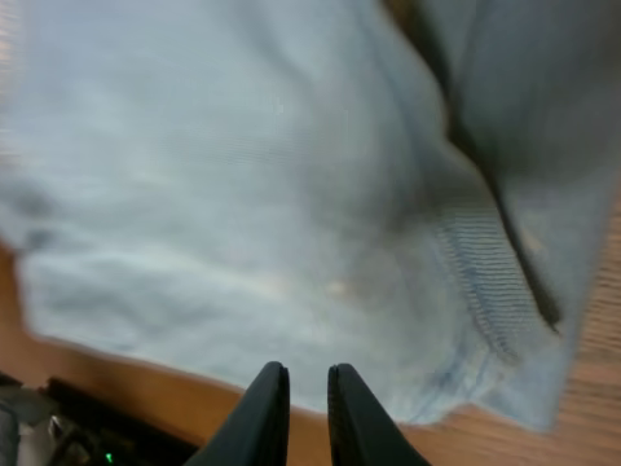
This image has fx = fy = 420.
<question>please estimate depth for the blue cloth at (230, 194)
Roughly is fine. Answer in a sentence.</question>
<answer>From the viewpoint of this photo, the blue cloth at (230, 194) is 169 millimetres away.</answer>
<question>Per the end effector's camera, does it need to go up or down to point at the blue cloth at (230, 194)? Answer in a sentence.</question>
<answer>Aiming the end effector at the blue cloth at (230, 194) requires, in the camera image, a move up.</answer>
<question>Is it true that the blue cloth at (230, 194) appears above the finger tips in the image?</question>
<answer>Yes.</answer>
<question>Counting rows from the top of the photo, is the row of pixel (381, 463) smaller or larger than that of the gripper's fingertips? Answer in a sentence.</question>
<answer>The row number is larger for pixel (381, 463).</answer>
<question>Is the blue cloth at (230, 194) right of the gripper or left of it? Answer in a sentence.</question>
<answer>Relative to the end effector, the blue cloth at (230, 194) falls on the left.</answer>
